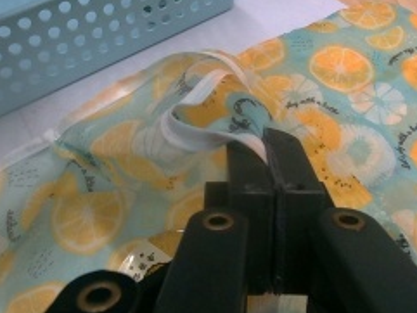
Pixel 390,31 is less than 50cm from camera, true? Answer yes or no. yes
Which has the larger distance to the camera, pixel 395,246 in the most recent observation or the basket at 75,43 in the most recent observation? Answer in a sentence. Checking pixel 395,246 in the most recent observation against the basket at 75,43 in the most recent observation, the farther from the camera turns out to be the basket at 75,43 in the most recent observation.
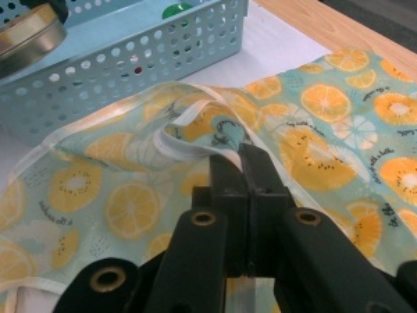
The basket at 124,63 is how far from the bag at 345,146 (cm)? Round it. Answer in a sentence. distance from the bag at 345,146 to the basket at 124,63 is roughly 22cm
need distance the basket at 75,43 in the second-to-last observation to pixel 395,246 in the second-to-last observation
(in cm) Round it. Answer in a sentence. distance from the basket at 75,43 in the second-to-last observation to pixel 395,246 in the second-to-last observation is roughly 29cm
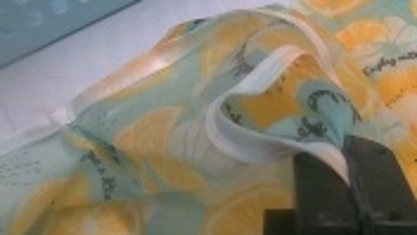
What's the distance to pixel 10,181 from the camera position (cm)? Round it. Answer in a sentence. The camera is separated from pixel 10,181 by 22cm.
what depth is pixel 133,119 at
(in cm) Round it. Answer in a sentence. Looking through the camera, pixel 133,119 is about 20cm away.
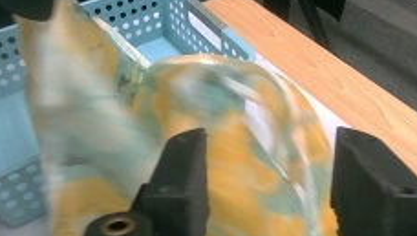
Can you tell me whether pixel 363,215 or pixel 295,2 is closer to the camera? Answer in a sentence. Of pixel 363,215 and pixel 295,2, the lower depth value goes to pixel 363,215.
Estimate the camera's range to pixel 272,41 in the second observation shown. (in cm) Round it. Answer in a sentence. The distance between the lens and pixel 272,41 in the second observation shown is 38cm.
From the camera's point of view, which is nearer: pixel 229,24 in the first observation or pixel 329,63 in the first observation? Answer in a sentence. Of pixel 229,24 in the first observation and pixel 329,63 in the first observation, nearest the camera position is pixel 329,63 in the first observation.
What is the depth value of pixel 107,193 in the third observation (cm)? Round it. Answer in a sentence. Pixel 107,193 in the third observation has a depth from the camera of 23cm.
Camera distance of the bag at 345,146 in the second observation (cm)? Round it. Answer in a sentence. The distance from the camera to the bag at 345,146 in the second observation is 28cm.
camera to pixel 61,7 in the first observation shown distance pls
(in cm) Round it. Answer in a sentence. From the lens, pixel 61,7 in the first observation shown is about 27cm away.
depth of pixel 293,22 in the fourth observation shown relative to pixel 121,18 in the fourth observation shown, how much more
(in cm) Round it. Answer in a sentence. Subtracting the depth of pixel 121,18 in the fourth observation shown from that of pixel 293,22 in the fourth observation shown gives 122cm.
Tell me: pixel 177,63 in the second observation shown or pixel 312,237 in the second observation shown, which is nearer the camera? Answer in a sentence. Of pixel 177,63 in the second observation shown and pixel 312,237 in the second observation shown, the shallower in depth is pixel 312,237 in the second observation shown.
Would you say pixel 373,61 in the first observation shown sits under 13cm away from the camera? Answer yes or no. no
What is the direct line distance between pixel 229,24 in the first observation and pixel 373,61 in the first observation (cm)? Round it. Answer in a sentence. The segment joining pixel 229,24 in the first observation and pixel 373,61 in the first observation has a length of 13cm.
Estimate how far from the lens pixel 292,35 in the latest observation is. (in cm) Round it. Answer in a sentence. Pixel 292,35 in the latest observation appears at a camera distance of 60cm.
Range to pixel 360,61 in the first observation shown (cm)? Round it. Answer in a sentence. The camera is separated from pixel 360,61 in the first observation shown by 30cm.
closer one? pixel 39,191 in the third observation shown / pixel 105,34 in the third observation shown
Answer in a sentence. Looking at pixel 39,191 in the third observation shown and pixel 105,34 in the third observation shown, the camera sits closer to pixel 39,191 in the third observation shown.
